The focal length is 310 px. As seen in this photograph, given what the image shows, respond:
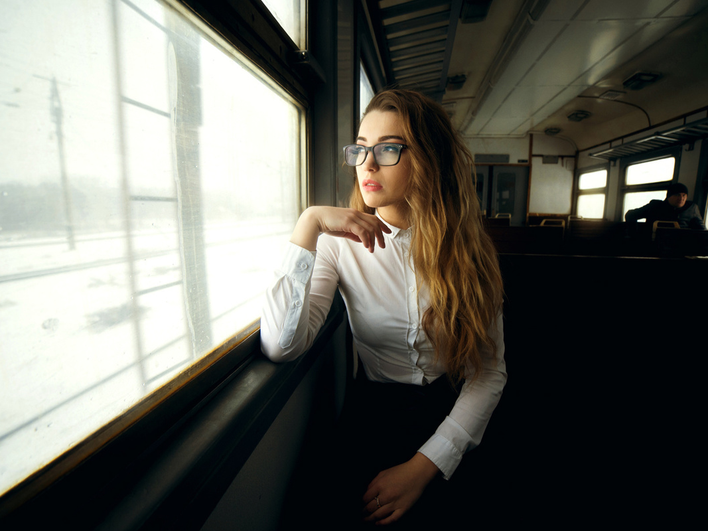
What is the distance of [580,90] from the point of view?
4358 millimetres

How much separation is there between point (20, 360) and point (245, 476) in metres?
0.46

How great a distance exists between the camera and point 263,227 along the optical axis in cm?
88

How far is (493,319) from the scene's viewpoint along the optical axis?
84 centimetres

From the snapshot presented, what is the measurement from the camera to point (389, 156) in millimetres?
795

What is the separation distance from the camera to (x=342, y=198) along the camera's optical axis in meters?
1.32

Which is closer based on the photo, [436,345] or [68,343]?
[68,343]

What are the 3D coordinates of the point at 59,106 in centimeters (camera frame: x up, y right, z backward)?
(18, -33, -37)

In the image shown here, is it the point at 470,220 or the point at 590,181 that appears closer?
the point at 470,220

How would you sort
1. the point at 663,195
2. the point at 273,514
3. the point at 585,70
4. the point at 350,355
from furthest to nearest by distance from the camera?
the point at 663,195 > the point at 585,70 > the point at 350,355 > the point at 273,514

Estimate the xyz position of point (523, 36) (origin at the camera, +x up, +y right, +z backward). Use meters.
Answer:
(2.22, 1.65, -2.91)

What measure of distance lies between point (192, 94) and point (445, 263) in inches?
26.5

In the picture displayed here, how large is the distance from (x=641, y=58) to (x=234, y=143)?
4956 millimetres

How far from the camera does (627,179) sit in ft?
20.4

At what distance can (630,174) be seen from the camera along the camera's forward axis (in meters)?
6.11

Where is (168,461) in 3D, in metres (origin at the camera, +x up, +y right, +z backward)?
(-0.26, -0.24, -0.43)

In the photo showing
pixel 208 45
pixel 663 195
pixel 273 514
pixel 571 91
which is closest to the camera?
pixel 208 45

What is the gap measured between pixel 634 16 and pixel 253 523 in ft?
13.8

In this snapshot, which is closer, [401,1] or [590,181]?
[401,1]

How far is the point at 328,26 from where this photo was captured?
1158 millimetres

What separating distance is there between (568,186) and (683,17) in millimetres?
6015

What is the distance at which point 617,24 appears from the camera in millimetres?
2651

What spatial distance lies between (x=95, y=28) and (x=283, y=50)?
0.60 meters
